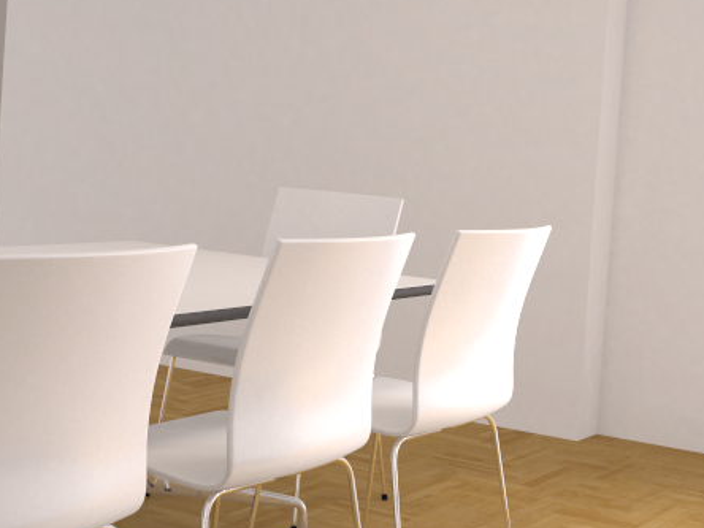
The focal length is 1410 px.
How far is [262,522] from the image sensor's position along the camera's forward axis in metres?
4.09

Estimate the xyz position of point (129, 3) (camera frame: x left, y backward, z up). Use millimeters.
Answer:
(1036, -6563, 1213)

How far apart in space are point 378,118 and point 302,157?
0.42 meters

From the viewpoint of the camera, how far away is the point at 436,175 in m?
5.69

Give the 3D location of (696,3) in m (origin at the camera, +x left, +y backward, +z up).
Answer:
(-1.31, -5.23, 0.99)

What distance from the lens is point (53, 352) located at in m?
2.15

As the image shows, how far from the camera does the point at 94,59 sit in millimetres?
6697

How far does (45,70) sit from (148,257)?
16.0 feet

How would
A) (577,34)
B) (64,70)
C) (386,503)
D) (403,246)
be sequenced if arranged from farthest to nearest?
(64,70) → (577,34) → (386,503) → (403,246)

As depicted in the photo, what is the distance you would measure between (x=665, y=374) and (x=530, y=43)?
138cm

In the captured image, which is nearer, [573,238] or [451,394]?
[451,394]

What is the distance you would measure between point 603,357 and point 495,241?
8.00 feet

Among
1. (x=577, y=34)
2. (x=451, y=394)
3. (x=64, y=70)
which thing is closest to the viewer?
(x=451, y=394)

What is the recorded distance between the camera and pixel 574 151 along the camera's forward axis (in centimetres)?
534

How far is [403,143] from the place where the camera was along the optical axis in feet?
18.9

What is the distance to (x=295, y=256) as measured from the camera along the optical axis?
2596 millimetres

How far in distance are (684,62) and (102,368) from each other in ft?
11.7

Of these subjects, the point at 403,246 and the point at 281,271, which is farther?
the point at 403,246

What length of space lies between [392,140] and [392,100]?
164 mm

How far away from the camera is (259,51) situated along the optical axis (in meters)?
6.15

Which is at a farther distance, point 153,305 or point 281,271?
point 281,271

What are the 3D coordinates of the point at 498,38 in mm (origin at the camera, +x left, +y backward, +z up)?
(-580, -5500, 892)

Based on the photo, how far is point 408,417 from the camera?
3.38m
